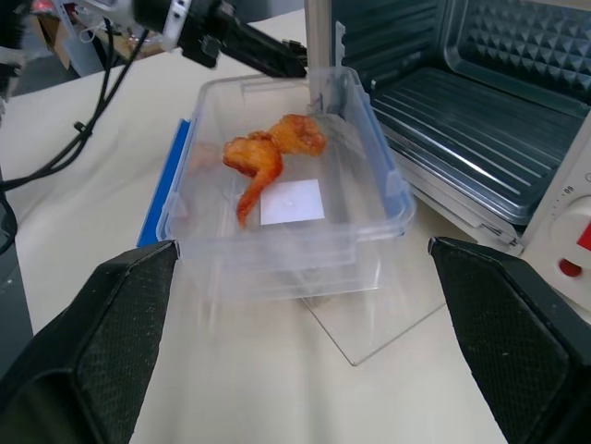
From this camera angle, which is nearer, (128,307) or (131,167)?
(128,307)

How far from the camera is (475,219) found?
257mm

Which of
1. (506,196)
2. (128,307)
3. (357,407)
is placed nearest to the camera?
(128,307)

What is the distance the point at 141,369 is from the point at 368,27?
1.226 ft

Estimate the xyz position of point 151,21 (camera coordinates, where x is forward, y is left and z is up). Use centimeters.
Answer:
(27.4, 10.4, 15.0)

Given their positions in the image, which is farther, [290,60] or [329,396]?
[290,60]

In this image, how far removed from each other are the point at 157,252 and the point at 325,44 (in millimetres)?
319

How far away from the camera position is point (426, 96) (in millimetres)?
391

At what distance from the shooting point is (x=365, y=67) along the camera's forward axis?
15.04 inches

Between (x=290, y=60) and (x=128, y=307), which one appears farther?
(x=290, y=60)

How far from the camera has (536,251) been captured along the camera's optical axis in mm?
231

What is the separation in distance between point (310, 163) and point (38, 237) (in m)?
0.267

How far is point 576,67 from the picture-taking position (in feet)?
1.126

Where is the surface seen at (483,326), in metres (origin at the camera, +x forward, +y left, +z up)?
(0.077, -0.041, -0.023)

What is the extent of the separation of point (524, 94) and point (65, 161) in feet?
1.686

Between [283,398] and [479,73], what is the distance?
399mm

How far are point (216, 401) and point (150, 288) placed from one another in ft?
0.545

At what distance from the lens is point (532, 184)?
276mm

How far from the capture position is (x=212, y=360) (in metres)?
0.239

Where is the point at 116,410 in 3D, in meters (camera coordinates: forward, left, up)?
(0.065, 0.031, -0.034)

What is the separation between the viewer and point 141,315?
0.254ft

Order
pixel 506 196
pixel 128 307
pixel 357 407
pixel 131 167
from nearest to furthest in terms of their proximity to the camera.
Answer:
pixel 128 307, pixel 357 407, pixel 506 196, pixel 131 167

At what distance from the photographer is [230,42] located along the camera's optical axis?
0.291 meters
